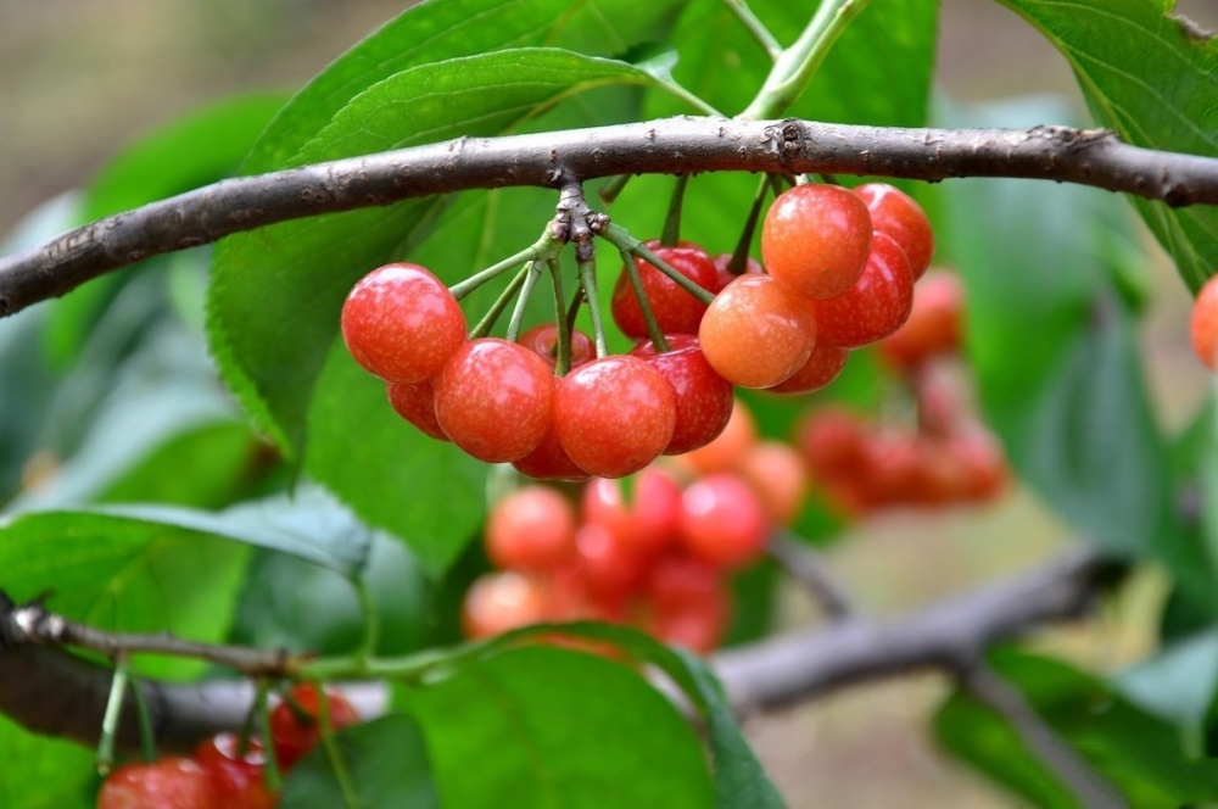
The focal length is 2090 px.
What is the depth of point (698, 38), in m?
0.391
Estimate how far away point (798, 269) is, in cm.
29.2
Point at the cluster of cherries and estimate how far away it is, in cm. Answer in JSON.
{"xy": [672, 360], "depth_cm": 30.4}
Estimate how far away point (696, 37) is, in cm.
39.0
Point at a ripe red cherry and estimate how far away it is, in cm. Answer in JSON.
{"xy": [402, 323], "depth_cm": 29.4}
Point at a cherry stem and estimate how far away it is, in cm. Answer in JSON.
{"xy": [560, 321], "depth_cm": 30.3}
